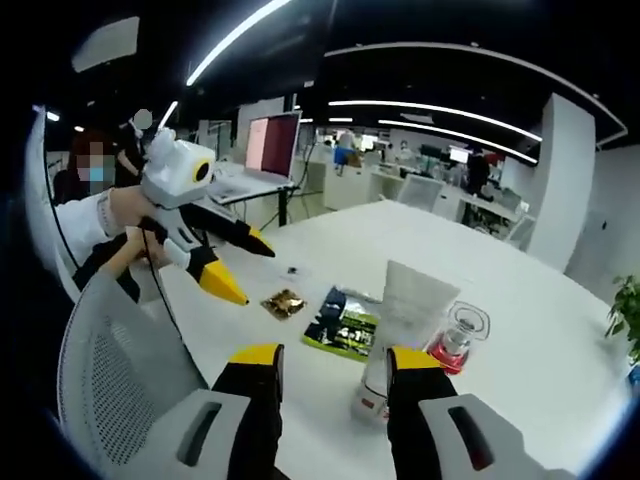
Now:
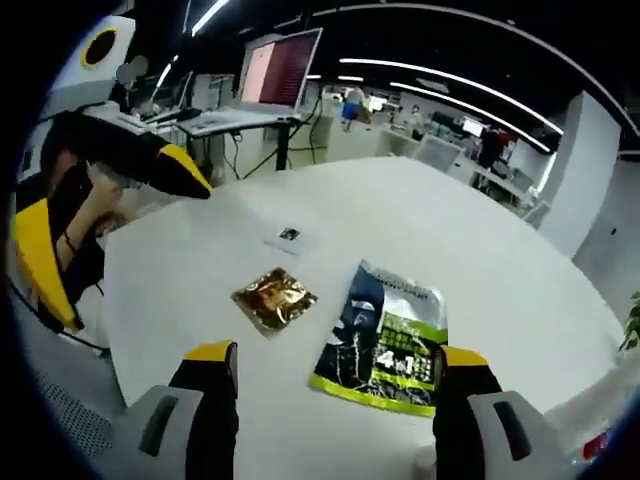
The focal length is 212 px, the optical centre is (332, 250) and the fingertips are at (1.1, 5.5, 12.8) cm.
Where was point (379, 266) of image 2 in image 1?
[345, 286]
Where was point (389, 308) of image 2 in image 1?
[348, 307]
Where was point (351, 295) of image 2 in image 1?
[326, 301]
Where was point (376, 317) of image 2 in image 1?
[340, 312]
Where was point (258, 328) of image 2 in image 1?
[275, 317]
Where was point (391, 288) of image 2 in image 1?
[351, 297]
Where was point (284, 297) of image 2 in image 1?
[289, 303]
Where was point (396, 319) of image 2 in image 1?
[352, 313]
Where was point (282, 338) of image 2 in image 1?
[288, 321]
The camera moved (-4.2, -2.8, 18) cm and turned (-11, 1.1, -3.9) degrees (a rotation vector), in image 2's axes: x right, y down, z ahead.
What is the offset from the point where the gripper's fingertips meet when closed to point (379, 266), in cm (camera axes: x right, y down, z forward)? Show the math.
Match in image 1: (345, 286)
Lens distortion: small
With the camera's turn undone = (345, 286) rotated by (11, -1.1, 3.9) degrees = (340, 246)
Shift in x = 340 − 379 = -39 px
Pixels from centre = 340 − 332 = 8 px
Depth = (focal length × move right − pixels from centre × move ahead) / shift = (212 × (-4.2) − 8 × 18) / (-39) = (-890.4 − 144) / (-39) = -1034.4 / (-39) = 26.5 cm
Right of the camera = (x − centre x) × depth / focal length = (379 − 332) × 26.5 / 212 = 5.9 cm
Down from the camera = (y − centre y) × depth / focal length = (266 − 250) × 26.5 / 212 = 2.0 cm
From the fingertips = (right, down, depth) − fingertips = (5.9, 2.0, 26.5) − (1.1, 5.5, 12.8) = (4.8, -3.5, 13.7) cm
Between the fingers? no
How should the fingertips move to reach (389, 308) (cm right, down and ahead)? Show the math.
Match in image 1: (348, 307)
Lens distortion: small
With the camera's turn undone = (348, 307) rotated by (11, -1.1, 3.9) degrees = (341, 266)
Shift in x = 341 − 389 = -48 px
Pixels from centre = 341 − 332 = 9 px
Depth = (focal length × move right − pixels from centre × move ahead) / shift = (212 × (-4.2) − 9 × 18) / (-48) = (-890.4 − 162) / (-48) = -1052.4 / (-48) = 21.9 cm
Right of the camera ≈ 6.2 cm
Down from the camera ≈ 6.4 cm
From the fingertips = (right, down, depth) − fingertips = (6.2, 6.4, 21.9) − (1.1, 5.5, 12.8) = (5.1, 0.9, 9.1) cm
Between the fingers? no
